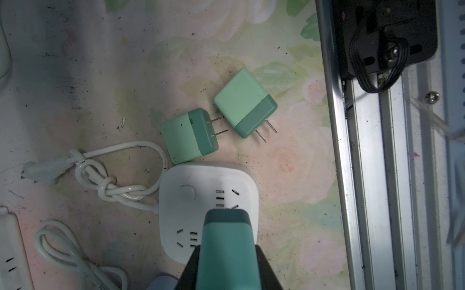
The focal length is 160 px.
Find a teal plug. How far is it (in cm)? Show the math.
Location: (189, 136)
Opposite edges: (187, 113), (203, 155)
Apparent span = √((203 − 187)² + (155 − 113)²) = 45 px
True span ≈ 4.0 cm
Depth = focal length × true span ÷ apparent span = 160 × 4.0 ÷ 45 = 14.2 cm
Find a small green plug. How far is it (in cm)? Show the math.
Location: (246, 104)
Opposite edges: (231, 124), (268, 93)
Apparent span = √((268 − 231)² + (124 − 93)²) = 48 px
True span ≈ 4.1 cm
Depth = focal length × true span ÷ apparent span = 160 × 4.1 ÷ 48 = 13.7 cm
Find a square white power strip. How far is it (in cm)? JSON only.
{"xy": [199, 186], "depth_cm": 15.3}
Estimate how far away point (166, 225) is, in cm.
16.1
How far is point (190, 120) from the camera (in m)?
0.151
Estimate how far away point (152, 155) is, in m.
0.187
